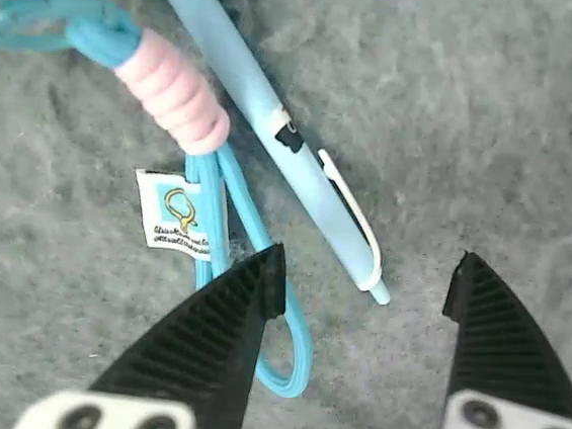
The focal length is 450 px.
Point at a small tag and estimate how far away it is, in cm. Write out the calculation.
Location: (168, 199)
Edge pixels: (143, 219), (197, 212)
Size in pixels = √((197 - 143)² + (219 - 212)²) = 54 px
Physical size ≈ 1.9 cm
Depth = focal length · physical size / size in pixels = 450 · 1.9 / 54 = 15.8 cm
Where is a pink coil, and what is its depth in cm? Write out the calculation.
Location: (159, 76)
Edge pixels: (135, 51), (221, 144)
Size in pixels = √((221 - 135)² + (144 - 51)²) = 127 px
Physical size ≈ 3.3 cm
Depth = focal length · physical size / size in pixels = 450 · 3.3 / 127 = 11.7 cm
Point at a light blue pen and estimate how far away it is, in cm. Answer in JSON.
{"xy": [201, 14], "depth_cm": 12.0}
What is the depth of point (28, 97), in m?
0.137
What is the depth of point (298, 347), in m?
0.166
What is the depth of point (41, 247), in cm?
15.7
